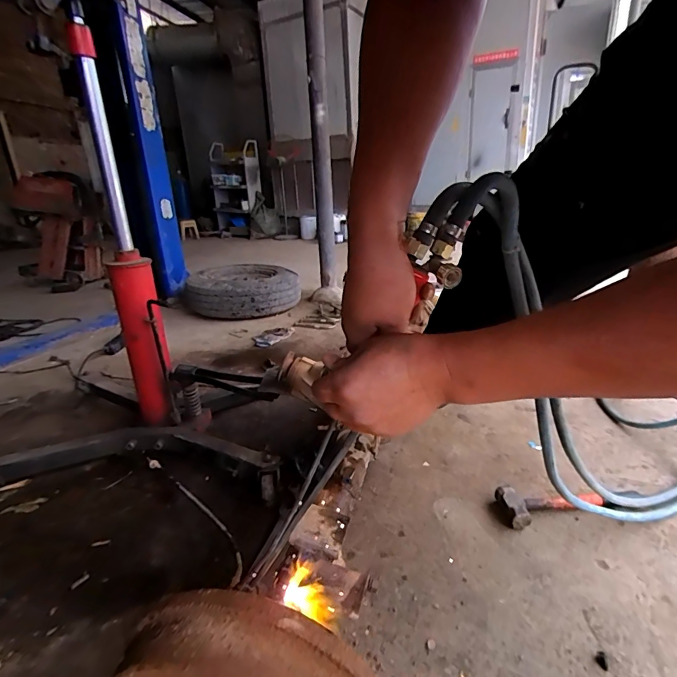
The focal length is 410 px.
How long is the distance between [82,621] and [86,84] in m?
1.044

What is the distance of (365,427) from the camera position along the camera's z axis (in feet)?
1.181

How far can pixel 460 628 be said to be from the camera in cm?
68.1

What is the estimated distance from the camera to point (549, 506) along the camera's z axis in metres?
0.875

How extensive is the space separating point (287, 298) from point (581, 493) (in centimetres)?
180.4

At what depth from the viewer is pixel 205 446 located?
43.64 inches

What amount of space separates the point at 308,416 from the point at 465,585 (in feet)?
2.316

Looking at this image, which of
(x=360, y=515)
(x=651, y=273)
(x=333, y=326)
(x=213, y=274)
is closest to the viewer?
(x=651, y=273)

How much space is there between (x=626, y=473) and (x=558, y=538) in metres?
0.313

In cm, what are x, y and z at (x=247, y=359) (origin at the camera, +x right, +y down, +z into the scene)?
(-38.7, 9.1, 178.1)

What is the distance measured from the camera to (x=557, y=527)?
2.808 ft

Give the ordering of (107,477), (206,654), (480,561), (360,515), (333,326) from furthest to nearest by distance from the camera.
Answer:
1. (333,326)
2. (107,477)
3. (360,515)
4. (480,561)
5. (206,654)

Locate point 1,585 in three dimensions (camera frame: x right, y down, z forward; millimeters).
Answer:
(-625, 460, 796)

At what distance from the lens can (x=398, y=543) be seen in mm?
846

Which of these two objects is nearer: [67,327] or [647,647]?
[647,647]

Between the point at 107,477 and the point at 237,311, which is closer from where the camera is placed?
the point at 107,477

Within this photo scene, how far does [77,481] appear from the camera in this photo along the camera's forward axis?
42.31 inches

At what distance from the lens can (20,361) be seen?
5.968ft

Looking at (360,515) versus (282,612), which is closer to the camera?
(282,612)

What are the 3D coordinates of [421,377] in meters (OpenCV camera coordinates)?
(0.069, 0.032, 0.335)

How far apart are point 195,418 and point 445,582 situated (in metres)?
0.824

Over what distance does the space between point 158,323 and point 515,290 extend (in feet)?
3.078

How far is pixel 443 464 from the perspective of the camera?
1070 mm
